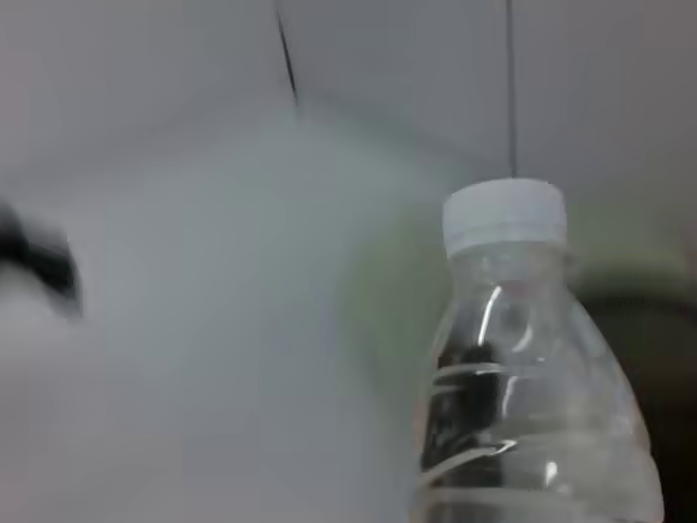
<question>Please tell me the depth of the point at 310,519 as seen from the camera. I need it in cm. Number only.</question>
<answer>37.2</answer>
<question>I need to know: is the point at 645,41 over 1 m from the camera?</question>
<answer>nope</answer>
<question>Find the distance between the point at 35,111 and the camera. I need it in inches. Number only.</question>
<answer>32.9</answer>
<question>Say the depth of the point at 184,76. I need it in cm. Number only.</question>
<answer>90.7</answer>
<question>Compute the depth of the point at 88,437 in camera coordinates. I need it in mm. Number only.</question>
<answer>444</answer>
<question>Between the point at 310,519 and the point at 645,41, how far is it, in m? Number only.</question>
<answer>0.367</answer>
